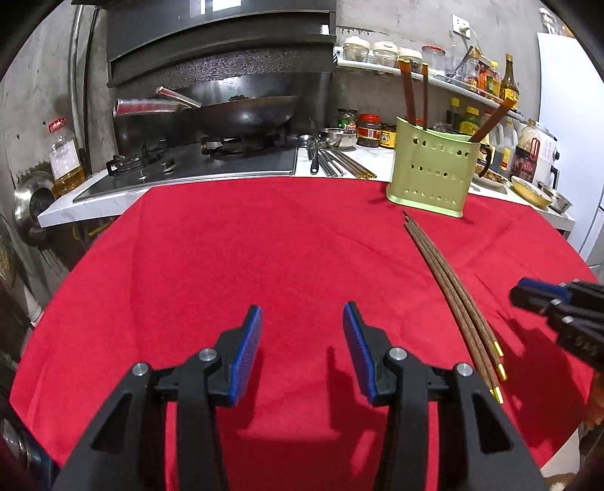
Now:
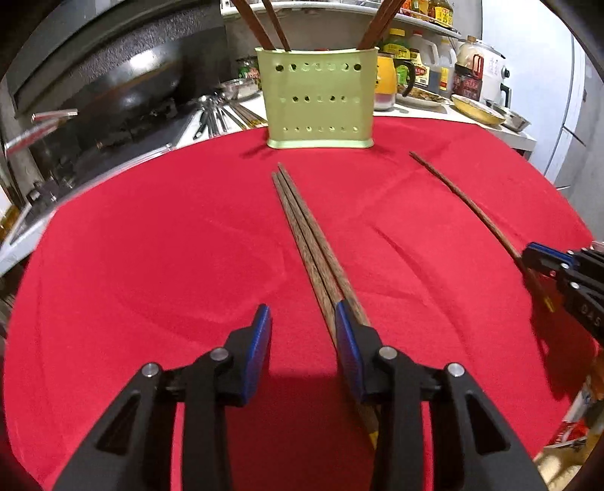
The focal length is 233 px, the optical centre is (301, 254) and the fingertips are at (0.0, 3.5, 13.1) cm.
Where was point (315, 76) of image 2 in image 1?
[437, 154]
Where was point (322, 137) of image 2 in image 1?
[430, 203]
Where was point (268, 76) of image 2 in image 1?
[405, 145]
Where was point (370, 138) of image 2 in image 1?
[461, 210]
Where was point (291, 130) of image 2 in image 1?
[411, 192]
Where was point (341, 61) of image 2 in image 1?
[457, 147]
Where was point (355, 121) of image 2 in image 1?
[455, 195]
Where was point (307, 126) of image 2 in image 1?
[423, 191]
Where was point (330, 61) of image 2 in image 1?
[450, 145]
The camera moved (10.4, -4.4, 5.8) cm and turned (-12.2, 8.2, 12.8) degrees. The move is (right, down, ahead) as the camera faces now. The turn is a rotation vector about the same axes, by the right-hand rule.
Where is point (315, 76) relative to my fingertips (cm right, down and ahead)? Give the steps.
Same point in image 1: (437, 154)
Lens distortion: too large to triangulate
Depth ≈ 20.1 cm
Right of the camera ≈ 1.5 cm
Down from the camera ≈ -19.6 cm
From the fingertips = (right, down, depth) - fingertips = (1.5, -19.6, 20.1) - (0.0, 3.5, 13.1) = (1.5, -23.1, 7.0) cm
Between the fingers? no
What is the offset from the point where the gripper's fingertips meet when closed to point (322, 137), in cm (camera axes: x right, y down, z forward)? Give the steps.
Same point in image 1: (430, 203)
Lens distortion: too large to triangulate
Depth ≈ 26.6 cm
Right of the camera ≈ 2.7 cm
Down from the camera ≈ -14.7 cm
From the fingertips = (right, down, depth) - fingertips = (2.7, -14.7, 26.6) - (0.0, 3.5, 13.1) = (2.7, -18.2, 13.5) cm
Between the fingers? no
